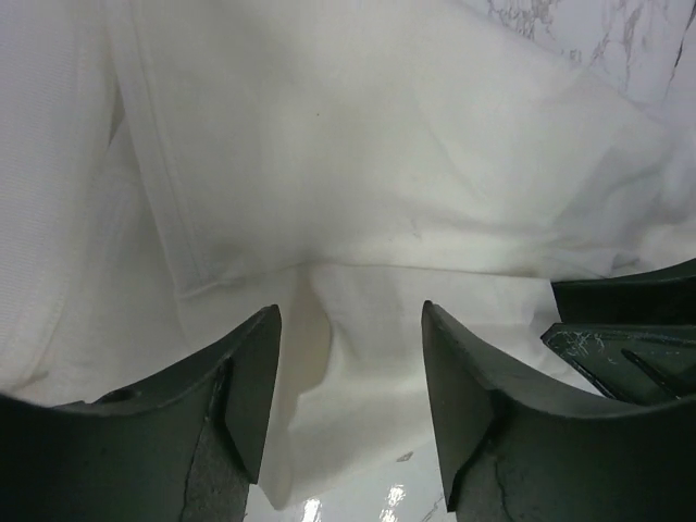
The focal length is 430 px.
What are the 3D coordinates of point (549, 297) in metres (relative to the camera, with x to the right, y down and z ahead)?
(0.120, 0.021, 0.260)

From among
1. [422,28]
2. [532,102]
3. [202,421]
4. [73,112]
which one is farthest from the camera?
[532,102]

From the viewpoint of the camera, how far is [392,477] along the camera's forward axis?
233 millimetres

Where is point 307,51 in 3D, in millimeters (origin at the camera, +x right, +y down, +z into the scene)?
(-18, -80, 160)

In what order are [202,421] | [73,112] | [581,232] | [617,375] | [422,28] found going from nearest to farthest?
[202,421] → [73,112] → [422,28] → [617,375] → [581,232]

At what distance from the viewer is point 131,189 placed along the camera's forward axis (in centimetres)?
14.0

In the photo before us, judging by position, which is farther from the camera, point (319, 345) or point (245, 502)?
point (319, 345)

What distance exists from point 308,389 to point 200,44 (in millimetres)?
140

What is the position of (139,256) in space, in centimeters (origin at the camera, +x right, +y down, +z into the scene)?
(-7.3, -0.2, 14.5)

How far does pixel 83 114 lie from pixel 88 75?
0.012 metres

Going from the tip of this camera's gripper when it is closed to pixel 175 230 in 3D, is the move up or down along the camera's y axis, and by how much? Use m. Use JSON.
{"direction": "up", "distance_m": 0.030}

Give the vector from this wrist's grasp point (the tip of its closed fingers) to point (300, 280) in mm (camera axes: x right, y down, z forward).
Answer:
(-21, -11, 29)

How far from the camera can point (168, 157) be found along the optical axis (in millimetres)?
143

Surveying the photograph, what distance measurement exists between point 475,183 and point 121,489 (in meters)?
0.205

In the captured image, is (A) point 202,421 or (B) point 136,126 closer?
(A) point 202,421

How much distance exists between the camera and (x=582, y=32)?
251 millimetres

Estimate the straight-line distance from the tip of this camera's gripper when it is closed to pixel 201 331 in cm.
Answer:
5.7

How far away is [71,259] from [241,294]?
5.8 cm

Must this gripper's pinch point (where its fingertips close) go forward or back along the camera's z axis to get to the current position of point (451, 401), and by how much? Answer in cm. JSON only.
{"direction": "back", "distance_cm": 4.4}

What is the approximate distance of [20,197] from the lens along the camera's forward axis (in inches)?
4.90

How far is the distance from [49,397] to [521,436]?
14.7cm

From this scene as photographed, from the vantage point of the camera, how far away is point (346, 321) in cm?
19.0

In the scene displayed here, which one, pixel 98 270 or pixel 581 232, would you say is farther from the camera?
pixel 581 232

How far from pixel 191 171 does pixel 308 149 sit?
4.6 centimetres

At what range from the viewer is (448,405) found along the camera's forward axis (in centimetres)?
10.9

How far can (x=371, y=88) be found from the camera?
18.0 cm

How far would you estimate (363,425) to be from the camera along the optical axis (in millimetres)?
199
